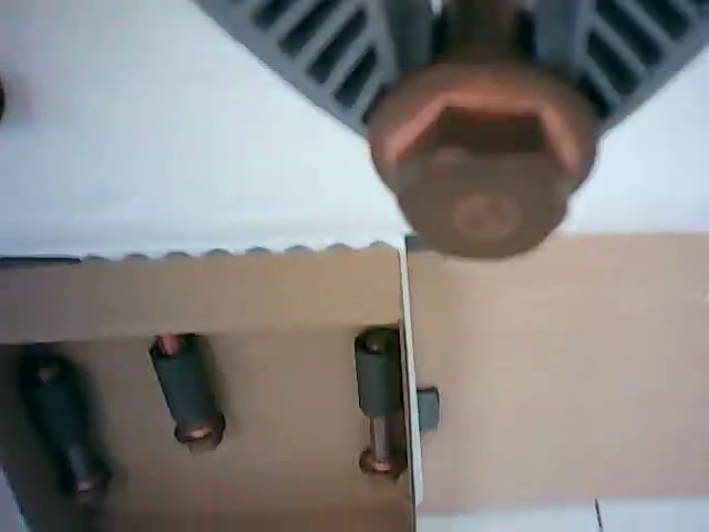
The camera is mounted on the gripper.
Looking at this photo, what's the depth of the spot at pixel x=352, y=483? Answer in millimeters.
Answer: I'd say 295 mm.
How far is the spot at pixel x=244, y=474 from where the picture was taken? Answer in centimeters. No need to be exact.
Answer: 29 cm or so.
